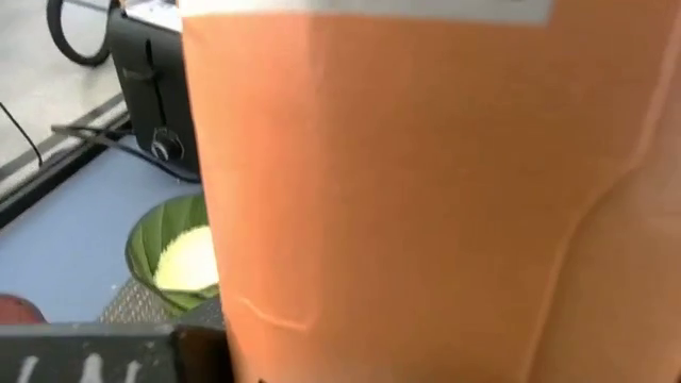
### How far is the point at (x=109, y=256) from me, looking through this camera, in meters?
0.344

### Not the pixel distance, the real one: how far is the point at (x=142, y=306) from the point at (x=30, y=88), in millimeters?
2169

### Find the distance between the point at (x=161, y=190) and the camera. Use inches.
16.2

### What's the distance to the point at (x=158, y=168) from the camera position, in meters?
0.437

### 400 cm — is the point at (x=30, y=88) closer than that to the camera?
yes

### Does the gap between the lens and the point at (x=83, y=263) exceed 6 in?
yes

